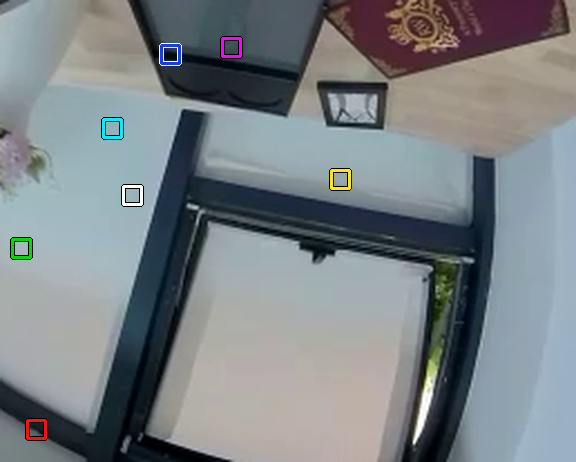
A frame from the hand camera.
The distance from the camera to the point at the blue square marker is three hundred eighty millimetres.
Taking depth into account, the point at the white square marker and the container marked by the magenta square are seven hundred ninety-six millimetres apart.
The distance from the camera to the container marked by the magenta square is three hundred sixty-five millimetres.
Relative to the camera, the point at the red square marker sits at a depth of eight hundred eighty-seven millimetres.
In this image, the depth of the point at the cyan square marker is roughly one thousand thirty-four millimetres.
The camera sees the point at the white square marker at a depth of one thousand nineteen millimetres.
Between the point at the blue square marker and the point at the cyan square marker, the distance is eight hundred nine millimetres.
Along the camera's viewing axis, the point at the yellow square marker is one thousand fifty-four millimetres out.
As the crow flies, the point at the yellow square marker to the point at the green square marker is one thousand one hundred twenty-four millimetres.
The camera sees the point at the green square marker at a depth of nine hundred seventy-four millimetres.
